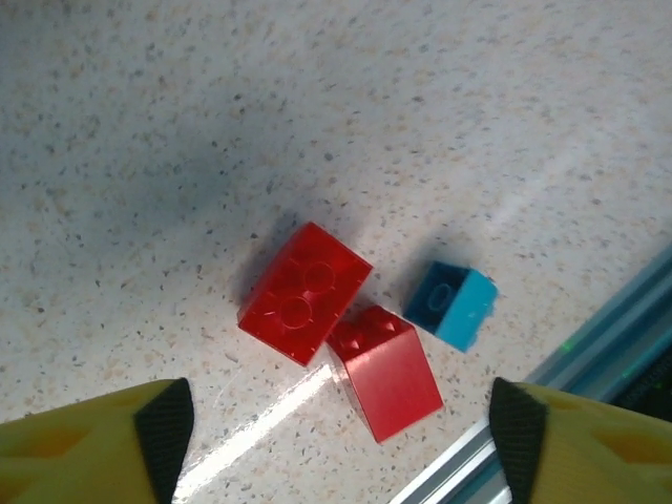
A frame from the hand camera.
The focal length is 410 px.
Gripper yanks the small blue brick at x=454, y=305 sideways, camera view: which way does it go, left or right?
Left.

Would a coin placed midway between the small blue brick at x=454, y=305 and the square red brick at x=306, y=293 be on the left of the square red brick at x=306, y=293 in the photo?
No.

